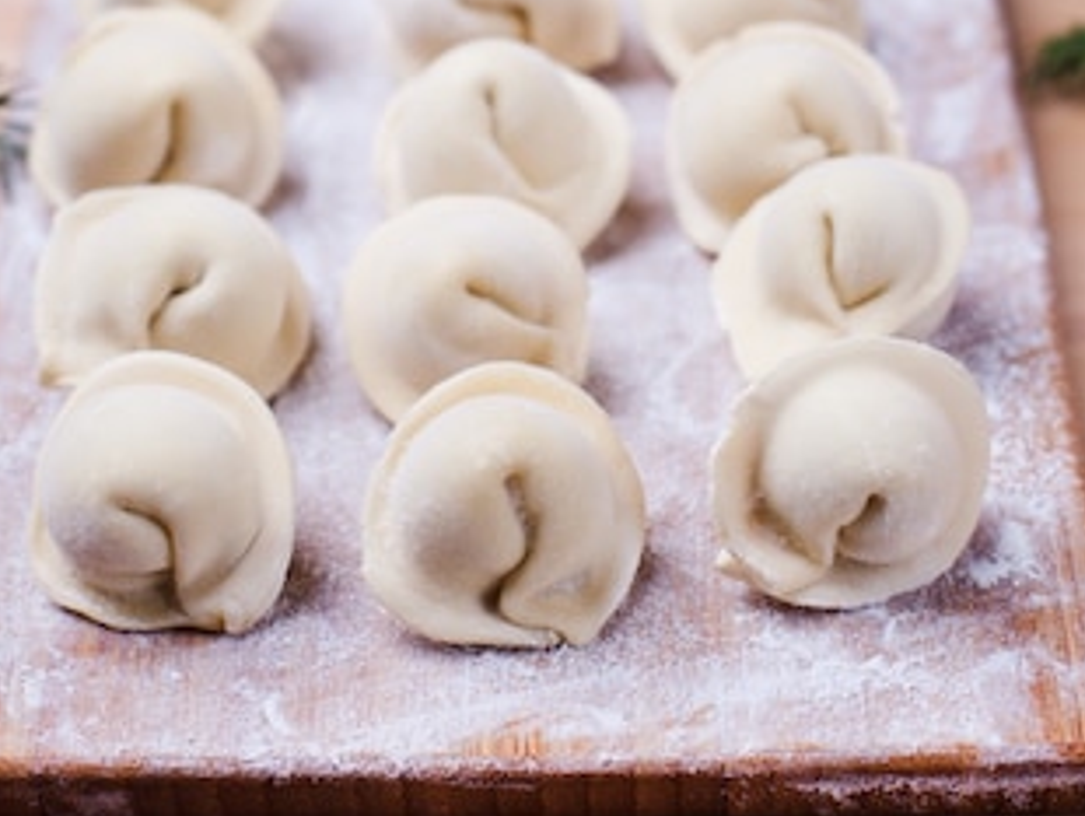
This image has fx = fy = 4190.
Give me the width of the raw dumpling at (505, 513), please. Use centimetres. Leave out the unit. 4
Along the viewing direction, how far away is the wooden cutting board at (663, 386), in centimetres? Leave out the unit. 67
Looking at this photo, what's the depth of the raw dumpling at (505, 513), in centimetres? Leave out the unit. 61
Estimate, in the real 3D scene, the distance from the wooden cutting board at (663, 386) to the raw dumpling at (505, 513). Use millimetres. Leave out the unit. 61
